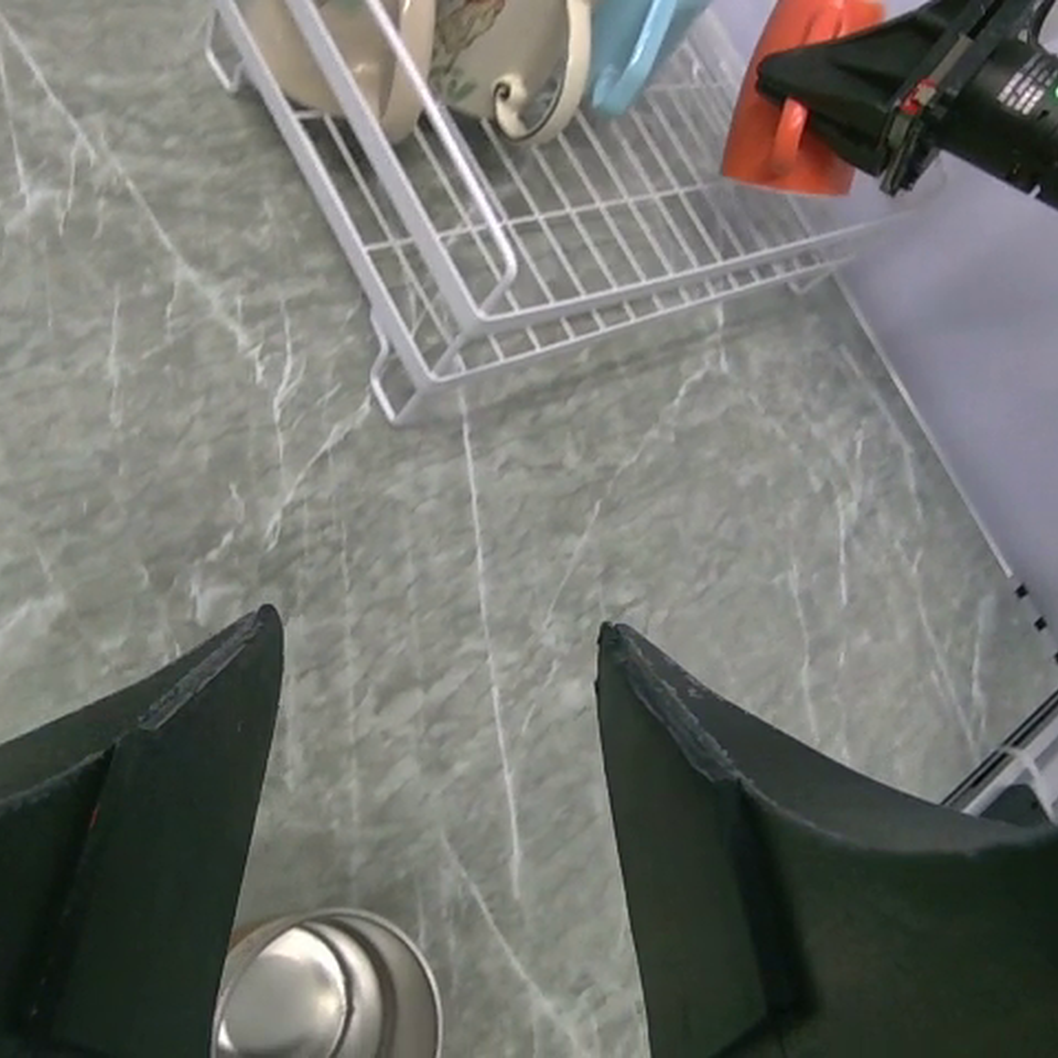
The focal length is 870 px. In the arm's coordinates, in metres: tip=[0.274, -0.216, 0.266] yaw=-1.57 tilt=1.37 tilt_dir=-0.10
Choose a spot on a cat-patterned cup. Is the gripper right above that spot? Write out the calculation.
Cat-patterned cup: at (499, 49)
Spot straight below the gripper: (185, 818)
Offset right in the picture ≈ 0.086 m
Offset up in the picture ≈ 0.397 m
Picture right, in the arm's axes = (cos(yaw), sin(yaw)) = (cos(-1.57), sin(-1.57)) = (0.001, -1.000)
Picture up, in the arm's axes = (-sin(yaw), cos(yaw)) = (1.000, 0.001)
Move = offset right · picture right + offset up · picture up = 0.086 · (0.001, -1.000) + 0.397 · (1.000, 0.001) = (0.397, -0.086) m
Goal = tip + move = (0.274, -0.216) + (0.397, -0.086) = (0.671, -0.302) m
Length of the move = √(0.397² + (-0.086)²) = 0.406 m
Lined up (within 0.02 m)? 0.406 ≥ 0.02, so no
